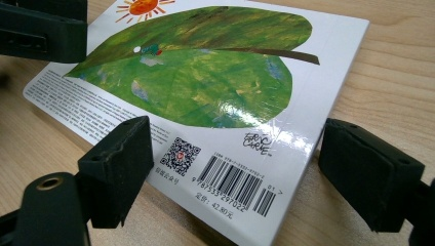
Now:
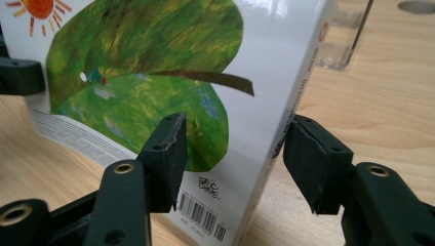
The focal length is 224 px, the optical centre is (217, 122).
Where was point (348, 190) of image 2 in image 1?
on the gripper
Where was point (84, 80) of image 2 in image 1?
moved
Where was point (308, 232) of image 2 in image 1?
hidden
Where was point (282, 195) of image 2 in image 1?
hidden
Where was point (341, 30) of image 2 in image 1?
out of view
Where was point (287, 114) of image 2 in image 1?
moved
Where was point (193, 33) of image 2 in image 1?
moved
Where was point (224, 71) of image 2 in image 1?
moved
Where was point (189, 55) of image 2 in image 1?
moved
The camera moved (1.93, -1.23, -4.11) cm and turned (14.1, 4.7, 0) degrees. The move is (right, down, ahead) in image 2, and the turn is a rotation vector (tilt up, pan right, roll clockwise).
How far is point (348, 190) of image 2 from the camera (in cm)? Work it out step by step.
Same point in image 1: it moves with the camera, so can't triangulate
Depth by eye ≈ 6.8 cm
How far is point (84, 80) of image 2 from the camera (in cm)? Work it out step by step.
Same point in image 1: it moved, so can't triangulate
Depth by eye ≈ 12.7 cm
